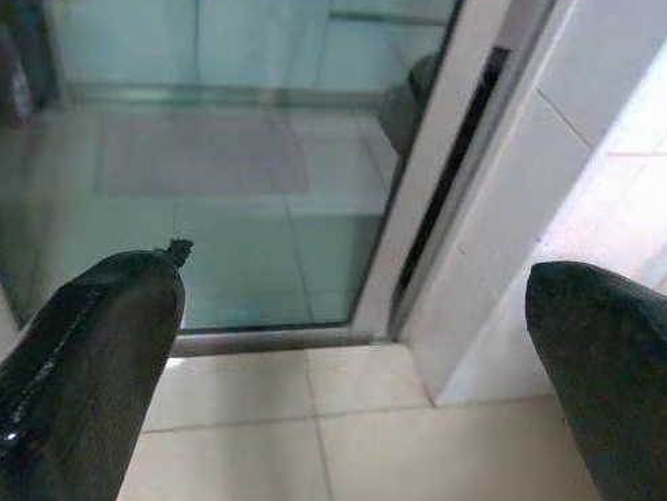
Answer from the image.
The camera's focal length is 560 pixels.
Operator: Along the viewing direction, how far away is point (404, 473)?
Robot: ~34.7 inches
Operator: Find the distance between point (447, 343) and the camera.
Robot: ~35.9 inches
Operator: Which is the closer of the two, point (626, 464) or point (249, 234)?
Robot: point (626, 464)
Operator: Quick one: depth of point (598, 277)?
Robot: ~3.4 inches
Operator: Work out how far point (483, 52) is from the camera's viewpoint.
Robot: ~25.1 inches
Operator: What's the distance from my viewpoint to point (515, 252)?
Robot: ~28.9 inches
